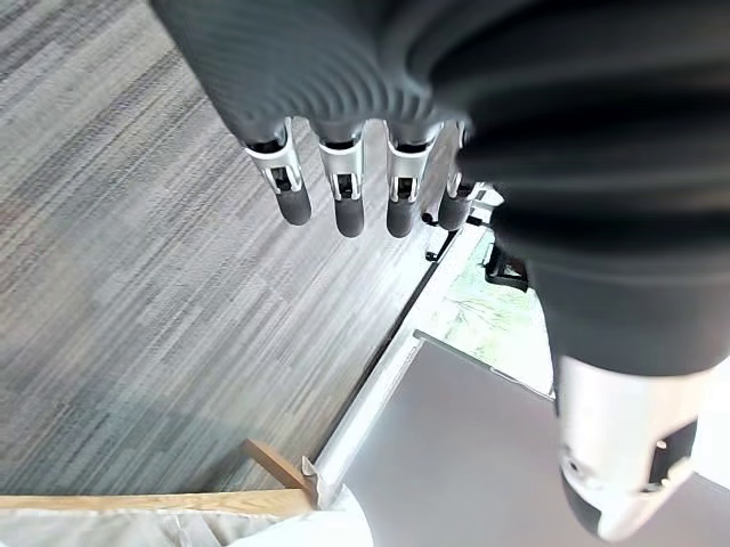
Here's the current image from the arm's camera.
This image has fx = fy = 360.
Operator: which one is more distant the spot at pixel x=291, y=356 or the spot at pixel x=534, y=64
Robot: That would be the spot at pixel x=291, y=356.
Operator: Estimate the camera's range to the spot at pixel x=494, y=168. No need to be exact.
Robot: Its depth is about 62 millimetres.
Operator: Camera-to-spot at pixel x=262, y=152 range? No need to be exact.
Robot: Approximately 117 millimetres.
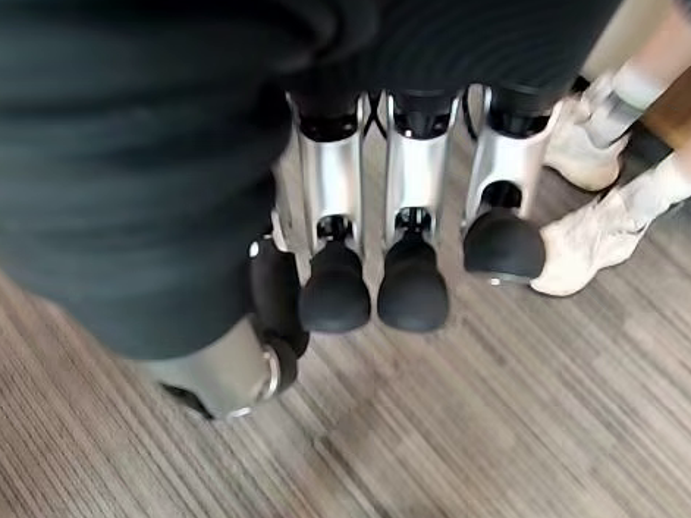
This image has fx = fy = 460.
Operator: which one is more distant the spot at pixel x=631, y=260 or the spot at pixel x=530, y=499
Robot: That would be the spot at pixel x=631, y=260.
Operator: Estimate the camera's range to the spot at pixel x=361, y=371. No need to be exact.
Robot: Its depth is about 722 millimetres.
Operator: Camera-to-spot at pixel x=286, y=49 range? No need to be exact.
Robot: Approximately 68 millimetres.
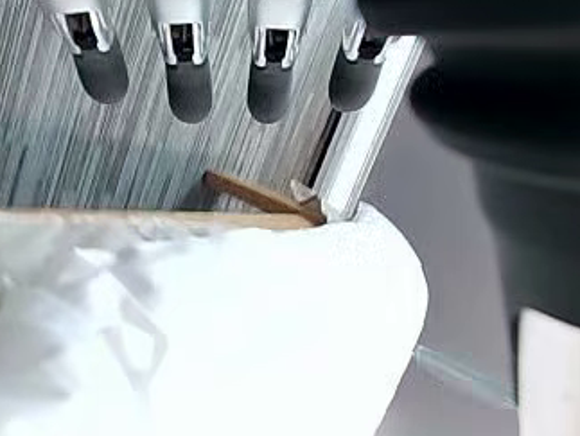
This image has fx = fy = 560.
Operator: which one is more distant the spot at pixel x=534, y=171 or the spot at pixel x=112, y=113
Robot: That would be the spot at pixel x=112, y=113.
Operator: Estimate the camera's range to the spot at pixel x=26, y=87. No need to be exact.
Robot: Its depth is about 777 millimetres.
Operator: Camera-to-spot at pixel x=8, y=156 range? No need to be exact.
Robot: Approximately 803 millimetres.
